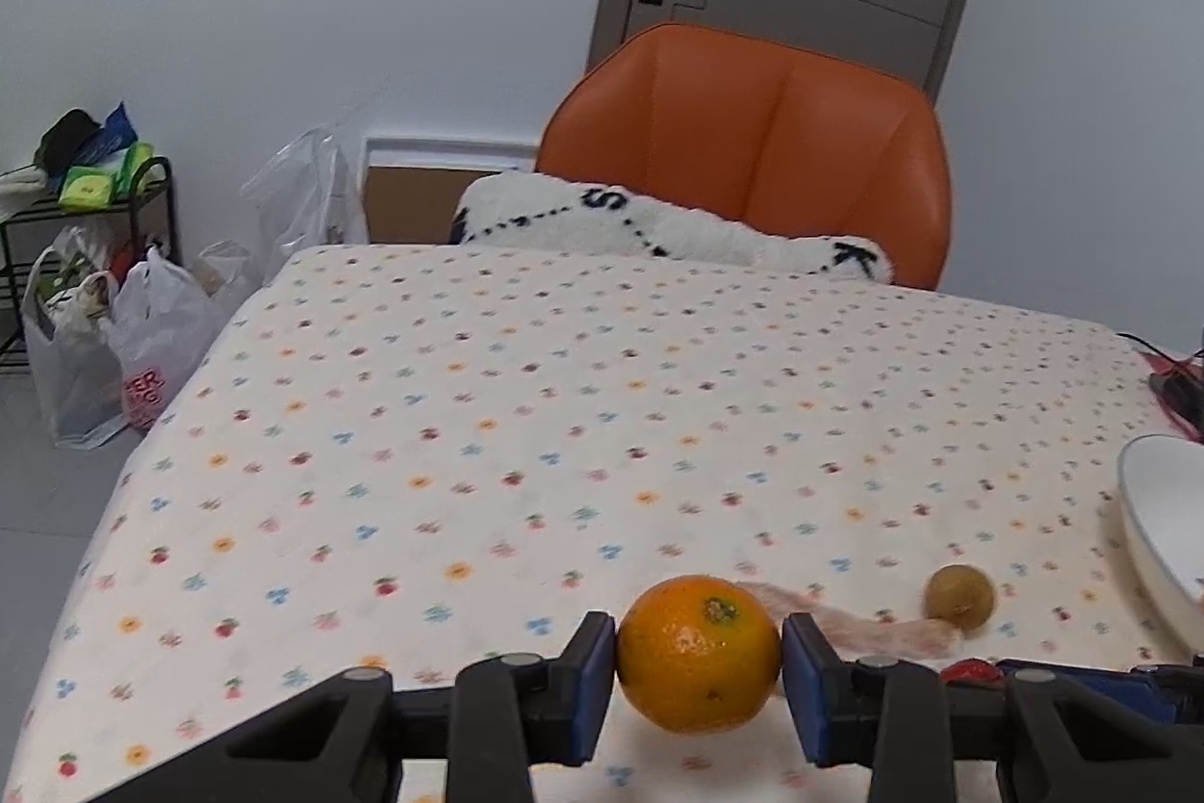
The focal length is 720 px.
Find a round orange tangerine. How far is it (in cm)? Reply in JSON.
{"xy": [698, 652], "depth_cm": 14.1}
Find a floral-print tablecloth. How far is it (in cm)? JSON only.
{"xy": [518, 414], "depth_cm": 30.9}
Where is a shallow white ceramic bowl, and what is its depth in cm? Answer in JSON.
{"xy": [1182, 481], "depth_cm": 34.8}
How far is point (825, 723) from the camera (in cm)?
10.4
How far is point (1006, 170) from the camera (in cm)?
140.2
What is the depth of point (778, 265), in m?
0.73
